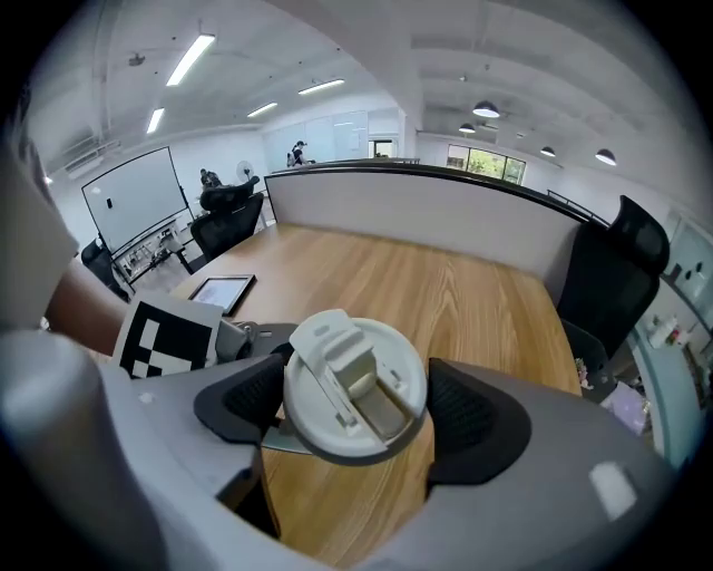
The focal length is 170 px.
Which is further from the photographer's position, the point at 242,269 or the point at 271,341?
the point at 242,269

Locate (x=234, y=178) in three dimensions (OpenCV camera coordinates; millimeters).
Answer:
(-4131, -3439, 4507)

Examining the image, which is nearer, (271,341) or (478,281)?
(271,341)

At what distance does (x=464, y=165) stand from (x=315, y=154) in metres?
4.73

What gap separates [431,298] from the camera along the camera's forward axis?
39.0 centimetres

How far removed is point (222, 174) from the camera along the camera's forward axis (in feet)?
13.44

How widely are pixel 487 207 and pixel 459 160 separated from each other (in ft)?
19.26

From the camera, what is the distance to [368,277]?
0.46 metres

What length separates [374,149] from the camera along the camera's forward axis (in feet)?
13.74

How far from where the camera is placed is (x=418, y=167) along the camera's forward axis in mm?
480

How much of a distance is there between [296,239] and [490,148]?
642.5 centimetres

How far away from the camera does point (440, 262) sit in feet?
1.65

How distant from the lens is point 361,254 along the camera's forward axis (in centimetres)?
54.8

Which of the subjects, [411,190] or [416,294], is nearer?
[416,294]

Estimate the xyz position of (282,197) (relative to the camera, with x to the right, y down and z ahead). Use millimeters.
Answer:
(-362, -405, 750)

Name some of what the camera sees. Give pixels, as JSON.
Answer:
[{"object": "lid", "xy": [355, 385]}]

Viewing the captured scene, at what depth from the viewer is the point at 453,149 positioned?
4032 mm

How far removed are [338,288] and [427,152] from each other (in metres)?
6.15
